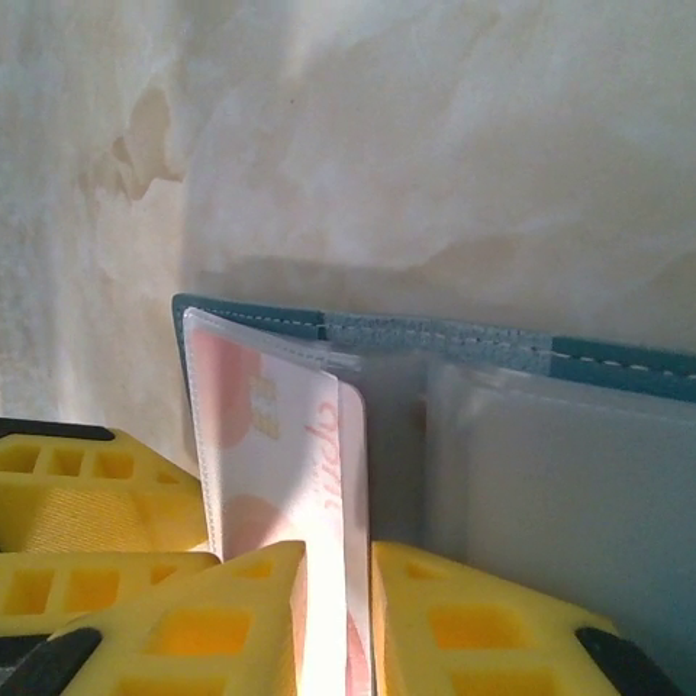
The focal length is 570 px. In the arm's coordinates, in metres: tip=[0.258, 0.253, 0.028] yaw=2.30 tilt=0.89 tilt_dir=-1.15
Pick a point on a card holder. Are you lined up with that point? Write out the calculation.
Card holder: at (627, 355)
Going straight down, the gripper lands at: (345, 567)
Gap right in the image ≈ 0.035 m
Gap up in the image ≈ 0.039 m
Image right, in the arm's axes = (cos(yaw), sin(yaw)) = (cos(2.30), sin(2.30)) = (-0.666, 0.746)
Image up, in the arm's axes = (-sin(yaw), cos(yaw)) = (-0.746, -0.666)
Move = gap right · image right + gap up · image up = 0.035 · (-0.666, 0.746) + 0.039 · (-0.746, -0.666) = (-0.052, 0.000) m
New position = tip + move = (0.258, 0.253) + (-0.052, 0.000) = (0.206, 0.253) m
Distance to move = √((-0.052)² + 0.000²) = 0.052 m
Lined up (within 0.02 m)? 0.052 ≥ 0.02, so no
